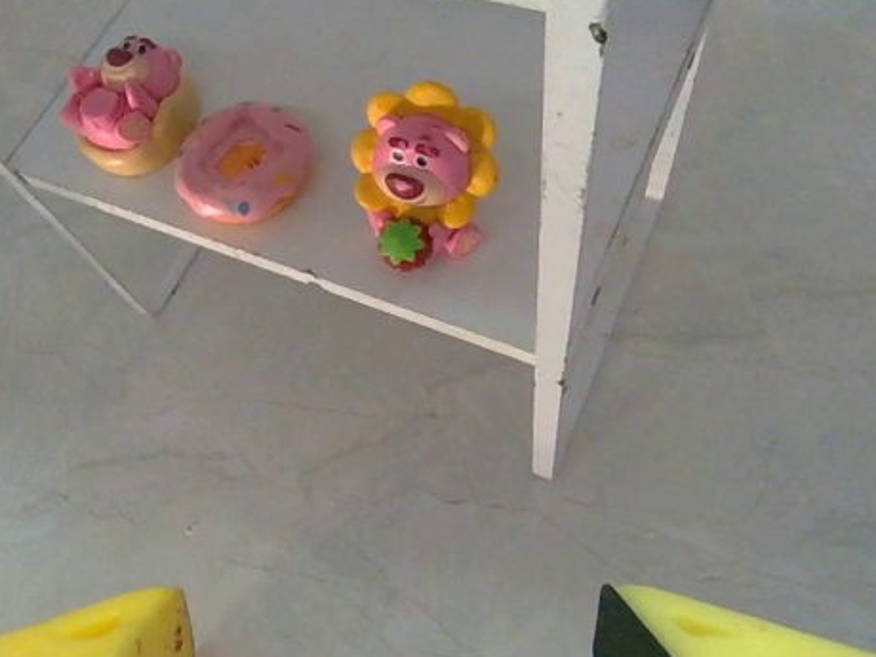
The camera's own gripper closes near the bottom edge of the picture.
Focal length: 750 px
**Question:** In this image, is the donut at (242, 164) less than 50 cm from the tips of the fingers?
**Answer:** Yes

